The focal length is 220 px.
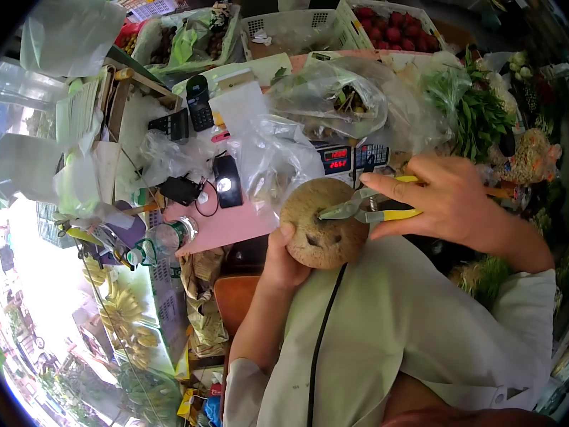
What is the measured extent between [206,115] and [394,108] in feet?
1.81

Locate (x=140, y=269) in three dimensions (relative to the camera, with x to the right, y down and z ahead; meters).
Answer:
(-0.774, 0.294, 0.960)

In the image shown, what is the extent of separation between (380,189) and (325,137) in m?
0.35

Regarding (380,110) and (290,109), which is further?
(290,109)

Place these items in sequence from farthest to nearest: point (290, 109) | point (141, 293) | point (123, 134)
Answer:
point (141, 293) > point (123, 134) > point (290, 109)

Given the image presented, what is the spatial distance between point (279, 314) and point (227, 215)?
16.43 inches

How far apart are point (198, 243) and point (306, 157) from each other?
0.50 m

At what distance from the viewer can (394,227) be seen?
0.23m

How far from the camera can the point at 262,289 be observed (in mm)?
336

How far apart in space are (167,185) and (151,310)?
2.892 ft

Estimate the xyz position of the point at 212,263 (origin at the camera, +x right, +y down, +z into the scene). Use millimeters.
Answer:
(-401, 273, 1147)

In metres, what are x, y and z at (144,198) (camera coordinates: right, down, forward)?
(-0.461, -0.049, 0.610)

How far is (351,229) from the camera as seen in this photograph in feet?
0.84

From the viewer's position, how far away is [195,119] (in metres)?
0.63

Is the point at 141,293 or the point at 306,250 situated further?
the point at 141,293

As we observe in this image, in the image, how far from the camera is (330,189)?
274mm

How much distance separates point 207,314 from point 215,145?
3.120ft

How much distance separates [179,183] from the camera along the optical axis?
22.54 inches

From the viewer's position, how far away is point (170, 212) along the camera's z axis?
0.68 meters

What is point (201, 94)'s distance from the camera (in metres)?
0.61

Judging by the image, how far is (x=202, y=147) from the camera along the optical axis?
63.4 centimetres

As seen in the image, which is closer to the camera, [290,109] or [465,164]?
[465,164]

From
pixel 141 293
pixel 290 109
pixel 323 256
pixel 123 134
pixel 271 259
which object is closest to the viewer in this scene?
pixel 323 256
